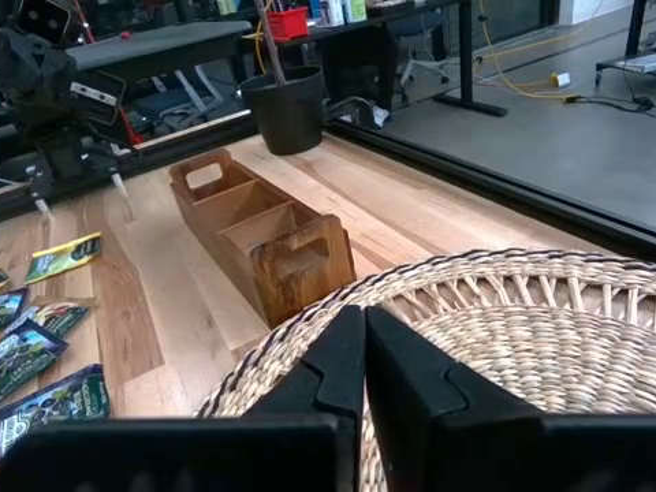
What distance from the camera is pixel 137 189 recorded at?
635 mm

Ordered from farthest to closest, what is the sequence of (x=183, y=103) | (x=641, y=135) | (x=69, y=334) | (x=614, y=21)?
1. (x=614, y=21)
2. (x=183, y=103)
3. (x=641, y=135)
4. (x=69, y=334)

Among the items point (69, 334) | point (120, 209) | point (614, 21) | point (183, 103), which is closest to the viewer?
point (69, 334)

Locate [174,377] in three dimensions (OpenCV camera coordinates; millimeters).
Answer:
(-105, 90, 301)

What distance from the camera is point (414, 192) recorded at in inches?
18.31

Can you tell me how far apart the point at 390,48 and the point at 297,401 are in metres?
3.012

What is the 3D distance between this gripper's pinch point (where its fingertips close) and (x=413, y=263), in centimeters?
25.9

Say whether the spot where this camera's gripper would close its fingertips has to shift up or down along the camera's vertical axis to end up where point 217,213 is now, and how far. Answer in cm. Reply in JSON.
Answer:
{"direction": "up", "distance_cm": 5.1}

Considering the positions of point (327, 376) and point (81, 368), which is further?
point (81, 368)

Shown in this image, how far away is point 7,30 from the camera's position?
42.8cm

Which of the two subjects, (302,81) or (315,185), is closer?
(315,185)

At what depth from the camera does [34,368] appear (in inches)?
12.99

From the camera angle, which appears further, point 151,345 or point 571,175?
point 571,175

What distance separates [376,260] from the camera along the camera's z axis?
0.374 m

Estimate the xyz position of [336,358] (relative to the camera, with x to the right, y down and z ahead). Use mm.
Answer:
(2, 19, 75)

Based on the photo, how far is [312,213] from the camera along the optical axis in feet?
1.222

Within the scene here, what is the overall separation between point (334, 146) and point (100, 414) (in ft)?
1.482

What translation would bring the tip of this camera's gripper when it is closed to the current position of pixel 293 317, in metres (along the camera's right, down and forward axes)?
(-0.036, 0.034, 0.215)

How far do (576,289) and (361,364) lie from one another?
270 mm

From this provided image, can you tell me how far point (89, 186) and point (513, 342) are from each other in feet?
2.095

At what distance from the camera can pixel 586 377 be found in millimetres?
236

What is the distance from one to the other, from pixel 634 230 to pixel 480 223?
0.114 meters

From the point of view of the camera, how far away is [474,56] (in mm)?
3912

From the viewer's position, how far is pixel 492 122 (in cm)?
288.3

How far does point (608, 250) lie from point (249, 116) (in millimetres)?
619

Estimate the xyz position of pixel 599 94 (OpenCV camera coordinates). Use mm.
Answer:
(1797, -1001, 2910)

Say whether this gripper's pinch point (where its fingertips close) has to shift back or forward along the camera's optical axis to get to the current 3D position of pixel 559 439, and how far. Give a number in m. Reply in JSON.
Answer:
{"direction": "back", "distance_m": 0.075}
